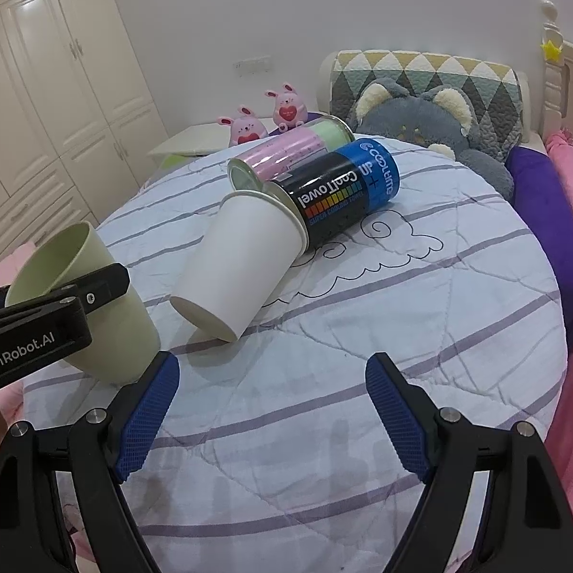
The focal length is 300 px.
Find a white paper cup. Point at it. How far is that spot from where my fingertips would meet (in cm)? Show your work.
Where the fingertips would meet: pixel (273, 362), depth: about 12.9 cm
White paper cup: pixel (253, 240), depth: about 18.3 cm
Ahead = object depth - fingertip depth = 18.3 - 12.9 = 5.4 cm
Right of the fingertips: about -1.2 cm
Down from the fingertips: about -6.1 cm
Distance = sqrt(ahead^2 + right^2 + down^2) = sqrt(5.4^2 + (-1.2)^2 + (-6.1)^2) = 8.2 cm
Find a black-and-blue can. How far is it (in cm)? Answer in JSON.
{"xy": [330, 190], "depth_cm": 20.7}
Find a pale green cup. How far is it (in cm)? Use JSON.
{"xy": [126, 337], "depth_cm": 16.3}
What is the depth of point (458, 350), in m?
0.146
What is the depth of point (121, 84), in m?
1.434
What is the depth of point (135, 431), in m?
0.072
